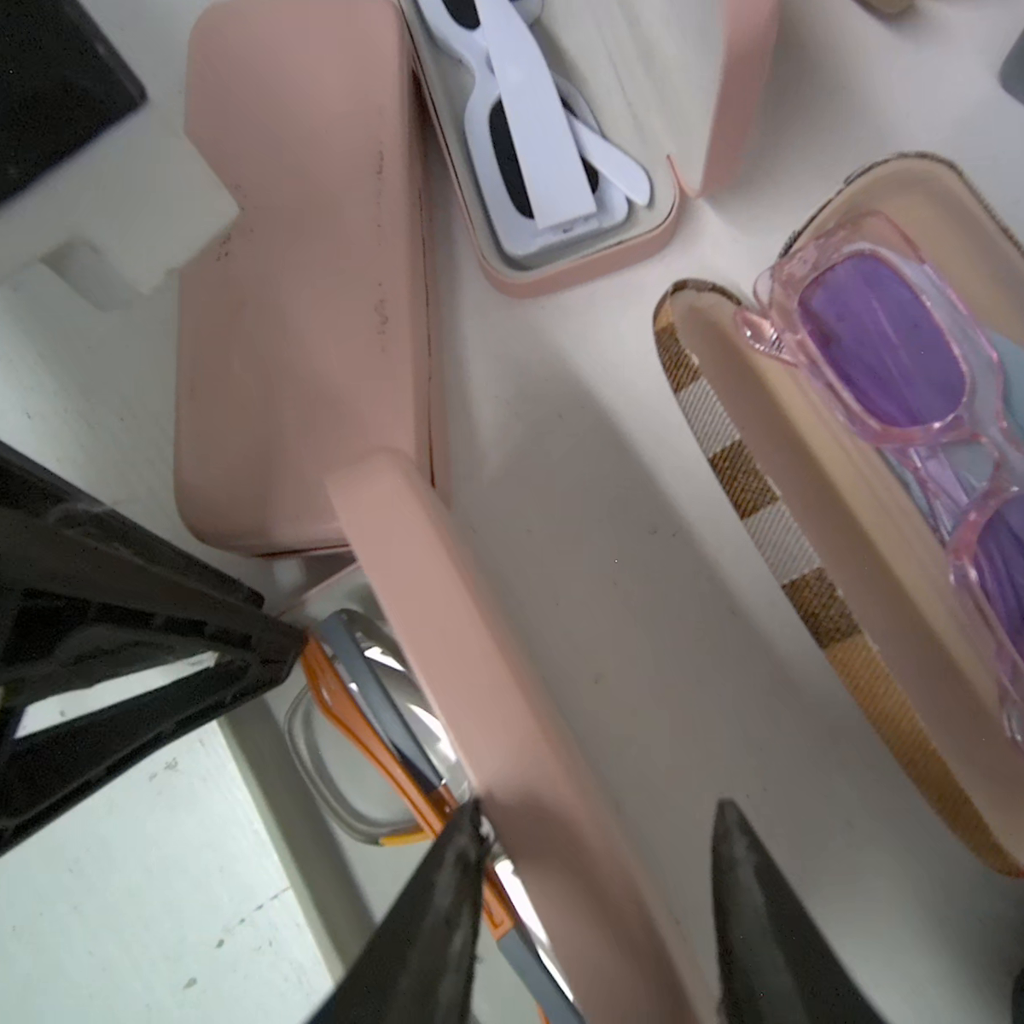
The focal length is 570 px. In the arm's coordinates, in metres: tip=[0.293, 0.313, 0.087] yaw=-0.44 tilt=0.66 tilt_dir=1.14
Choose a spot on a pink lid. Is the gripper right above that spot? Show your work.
Pink lid: pixel (517, 710)
Going straight down, the gripper lands at: (586, 836)
Offset right in the image: about -0.011 m
Offset up in the image: about 0.019 m
Image right, in the arm's axes = (cos(yaw), sin(yaw)) = (cos(-0.44), sin(-0.44)) = (0.905, -0.426)
Image up, in the arm's axes = (-sin(yaw), cos(yaw)) = (0.426, 0.905)
Move = offset right * image right + offset up * image up = -0.011 * (0.905, -0.426) + 0.019 * (0.426, 0.905) = (-0.002, 0.022) m
Goal = tip + move = (0.293, 0.313) + (-0.002, 0.022) = (0.291, 0.335) m
Length of the move = sqrt((-0.002)^2 + 0.022^2) = 0.022 m
Lined up (within 0.02 m)? 0.022 >= 0.02, so no
